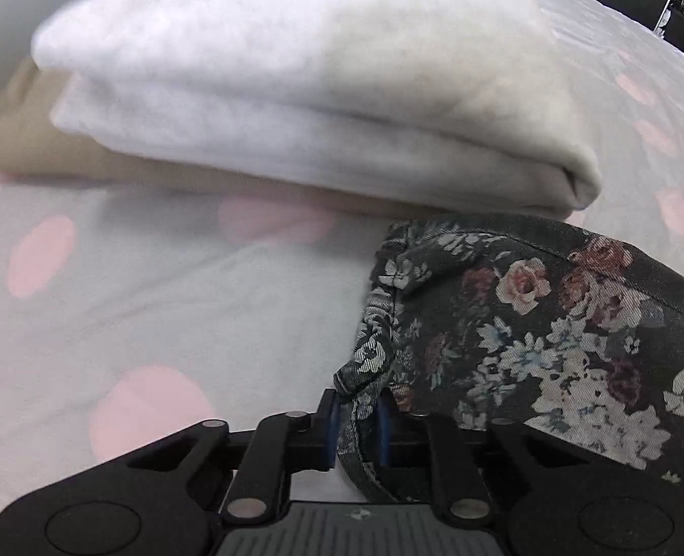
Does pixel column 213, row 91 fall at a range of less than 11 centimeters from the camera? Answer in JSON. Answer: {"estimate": false}
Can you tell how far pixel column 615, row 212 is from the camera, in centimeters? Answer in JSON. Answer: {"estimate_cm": 25.1}
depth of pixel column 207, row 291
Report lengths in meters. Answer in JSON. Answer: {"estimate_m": 0.200}
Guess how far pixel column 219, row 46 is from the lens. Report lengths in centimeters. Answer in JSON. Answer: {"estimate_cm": 12.2}
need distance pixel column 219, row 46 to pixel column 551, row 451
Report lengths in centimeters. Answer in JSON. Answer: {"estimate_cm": 17.1}
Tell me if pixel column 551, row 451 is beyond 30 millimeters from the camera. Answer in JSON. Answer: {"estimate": true}
